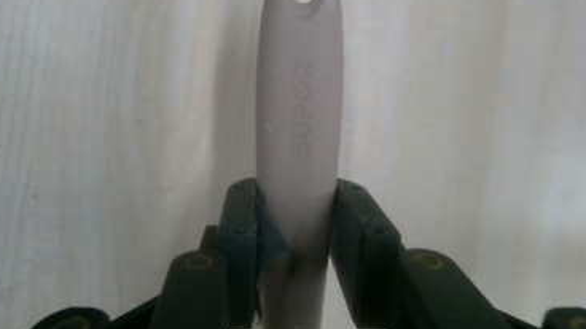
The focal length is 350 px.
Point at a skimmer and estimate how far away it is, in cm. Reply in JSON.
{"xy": [300, 135], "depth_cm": 8.3}
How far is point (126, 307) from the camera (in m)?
0.134
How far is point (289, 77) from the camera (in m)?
0.080
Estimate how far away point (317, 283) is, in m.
0.093
